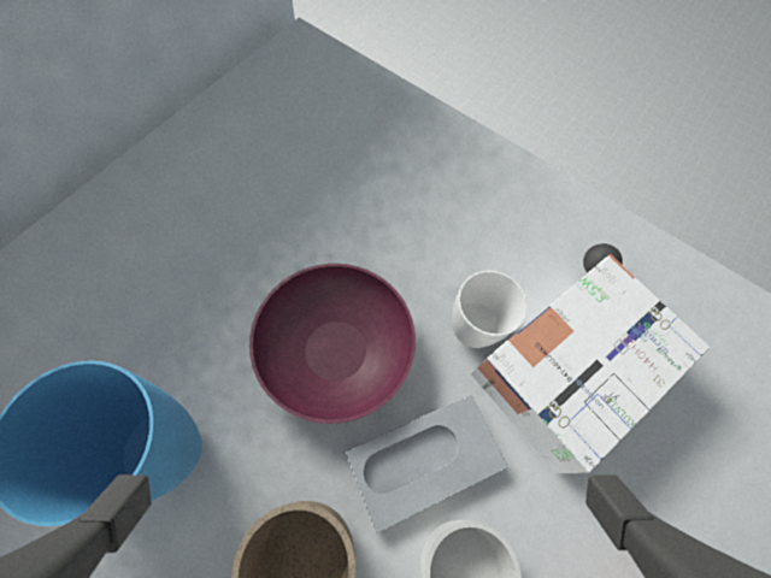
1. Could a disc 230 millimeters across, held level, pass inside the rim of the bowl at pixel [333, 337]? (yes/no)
No
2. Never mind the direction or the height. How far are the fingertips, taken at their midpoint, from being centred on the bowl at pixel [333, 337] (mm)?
125
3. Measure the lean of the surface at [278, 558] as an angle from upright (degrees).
90
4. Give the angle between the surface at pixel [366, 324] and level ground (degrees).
27
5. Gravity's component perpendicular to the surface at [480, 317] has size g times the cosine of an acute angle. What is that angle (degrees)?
0
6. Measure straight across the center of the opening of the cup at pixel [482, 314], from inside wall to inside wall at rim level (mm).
61
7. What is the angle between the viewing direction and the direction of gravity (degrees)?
23
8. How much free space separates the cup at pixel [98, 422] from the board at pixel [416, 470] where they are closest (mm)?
126
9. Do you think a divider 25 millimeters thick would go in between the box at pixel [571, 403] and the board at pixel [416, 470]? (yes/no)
No
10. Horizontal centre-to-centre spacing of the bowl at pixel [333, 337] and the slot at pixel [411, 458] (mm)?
127
